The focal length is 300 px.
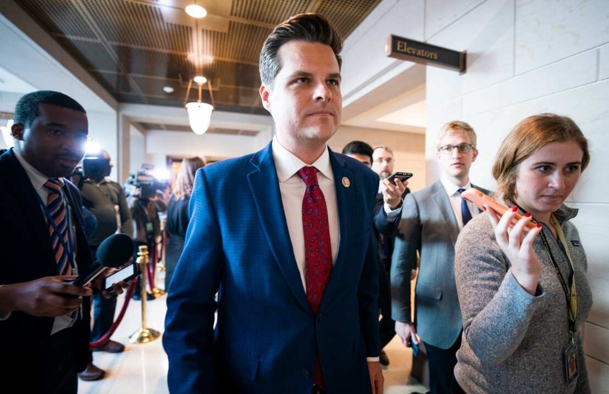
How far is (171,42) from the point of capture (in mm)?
4629

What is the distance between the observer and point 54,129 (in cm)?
130

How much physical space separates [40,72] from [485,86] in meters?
6.36

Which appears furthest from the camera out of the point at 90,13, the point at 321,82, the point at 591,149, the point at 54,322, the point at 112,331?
the point at 90,13

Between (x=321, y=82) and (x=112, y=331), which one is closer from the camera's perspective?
(x=321, y=82)

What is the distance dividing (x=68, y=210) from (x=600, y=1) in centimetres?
307

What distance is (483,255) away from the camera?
108 centimetres

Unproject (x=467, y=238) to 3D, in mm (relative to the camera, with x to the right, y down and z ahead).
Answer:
(624, 158, 1151)

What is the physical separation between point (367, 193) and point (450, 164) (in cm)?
91

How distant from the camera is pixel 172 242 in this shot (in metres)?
3.79

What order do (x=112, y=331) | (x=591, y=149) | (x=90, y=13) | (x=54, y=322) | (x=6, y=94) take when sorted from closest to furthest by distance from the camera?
(x=54, y=322) < (x=591, y=149) < (x=112, y=331) < (x=90, y=13) < (x=6, y=94)

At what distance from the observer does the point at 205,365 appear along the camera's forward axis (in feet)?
3.08

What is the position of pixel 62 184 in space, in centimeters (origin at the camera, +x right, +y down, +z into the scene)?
(-119, -6, 148)

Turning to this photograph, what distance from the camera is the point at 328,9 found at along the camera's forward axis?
388 cm

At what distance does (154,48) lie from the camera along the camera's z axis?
482 cm

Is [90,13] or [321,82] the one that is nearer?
[321,82]

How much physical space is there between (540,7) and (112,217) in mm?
4101

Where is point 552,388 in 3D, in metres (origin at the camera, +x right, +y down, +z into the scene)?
(0.86, 0.66, 1.04)

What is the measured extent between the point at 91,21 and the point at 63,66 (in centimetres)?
114

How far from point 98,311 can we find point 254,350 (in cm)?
263

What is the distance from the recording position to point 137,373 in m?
2.65

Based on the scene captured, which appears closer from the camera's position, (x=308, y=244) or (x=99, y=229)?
(x=308, y=244)

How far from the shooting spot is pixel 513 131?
1.23m
